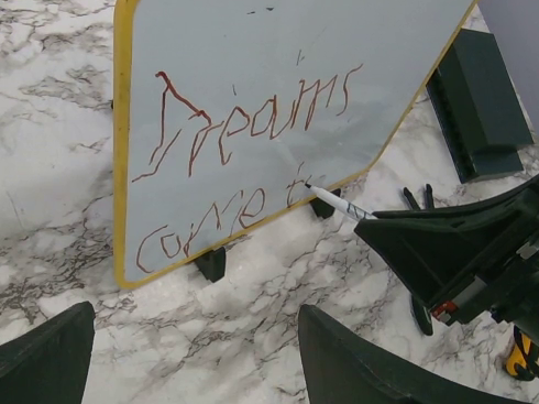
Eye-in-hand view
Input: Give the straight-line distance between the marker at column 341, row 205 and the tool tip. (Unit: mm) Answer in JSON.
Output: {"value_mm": 236}
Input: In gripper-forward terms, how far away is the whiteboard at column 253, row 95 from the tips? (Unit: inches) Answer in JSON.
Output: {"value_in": 5.4}
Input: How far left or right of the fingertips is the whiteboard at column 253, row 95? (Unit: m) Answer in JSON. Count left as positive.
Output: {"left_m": -0.028}
